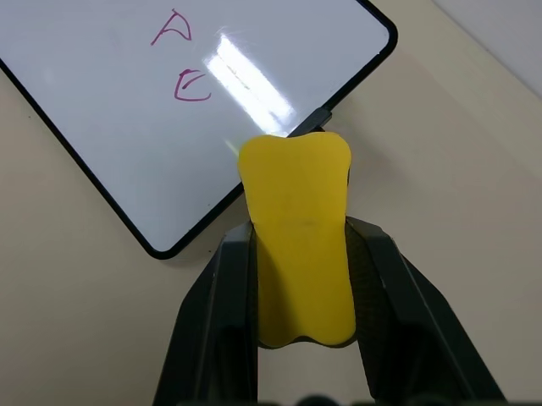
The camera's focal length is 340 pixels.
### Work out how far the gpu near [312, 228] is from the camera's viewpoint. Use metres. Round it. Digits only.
No gpu visible

### Give a pixel on any drawings, and its distance along the optical axis in metres.
[179, 85], 0.21 m

